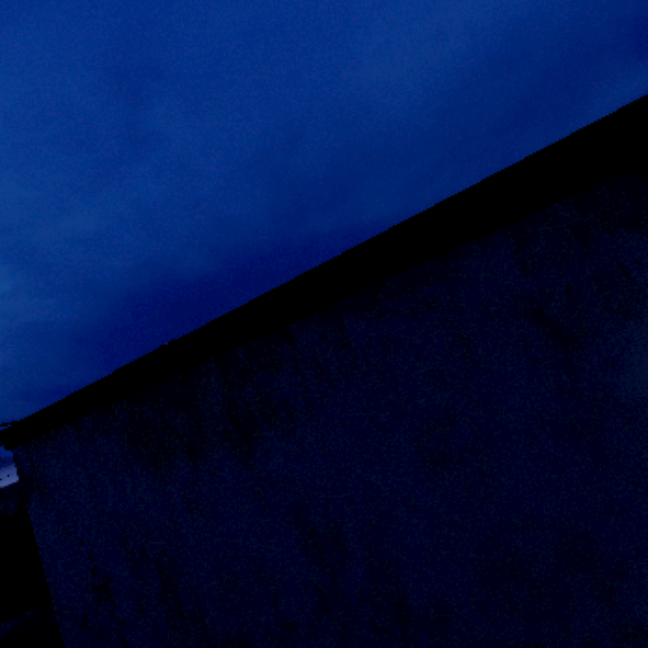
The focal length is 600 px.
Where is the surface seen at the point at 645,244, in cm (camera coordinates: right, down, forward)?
(147, -37, 292)

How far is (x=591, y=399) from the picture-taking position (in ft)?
10.3

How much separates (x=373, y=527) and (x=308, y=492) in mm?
555

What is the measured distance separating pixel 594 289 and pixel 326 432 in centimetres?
196

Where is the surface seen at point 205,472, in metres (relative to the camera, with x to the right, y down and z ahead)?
(-1.02, 1.26, 5.02)

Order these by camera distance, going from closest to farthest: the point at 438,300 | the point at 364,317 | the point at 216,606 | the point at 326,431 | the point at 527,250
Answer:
the point at 527,250 < the point at 438,300 < the point at 364,317 < the point at 326,431 < the point at 216,606

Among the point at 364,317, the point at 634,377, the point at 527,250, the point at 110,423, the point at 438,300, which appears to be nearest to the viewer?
the point at 634,377

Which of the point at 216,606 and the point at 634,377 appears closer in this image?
the point at 634,377

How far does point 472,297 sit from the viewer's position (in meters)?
3.44

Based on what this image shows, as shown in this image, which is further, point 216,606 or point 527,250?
point 216,606

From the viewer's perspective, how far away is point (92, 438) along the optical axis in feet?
19.9

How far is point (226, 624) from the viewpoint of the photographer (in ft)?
16.8

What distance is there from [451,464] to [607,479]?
830mm

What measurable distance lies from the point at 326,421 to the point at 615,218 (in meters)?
2.17

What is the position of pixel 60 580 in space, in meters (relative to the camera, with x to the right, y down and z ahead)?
(-3.15, 3.06, 6.89)

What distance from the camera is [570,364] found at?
10.4ft

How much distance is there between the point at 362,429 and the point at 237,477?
53.2 inches

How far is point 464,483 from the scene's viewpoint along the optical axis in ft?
11.9

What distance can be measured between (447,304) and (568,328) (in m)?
0.65

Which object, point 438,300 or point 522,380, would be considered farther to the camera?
point 438,300

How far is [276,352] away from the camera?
436 cm

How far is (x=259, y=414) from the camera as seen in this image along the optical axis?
455cm

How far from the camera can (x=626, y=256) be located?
297 centimetres
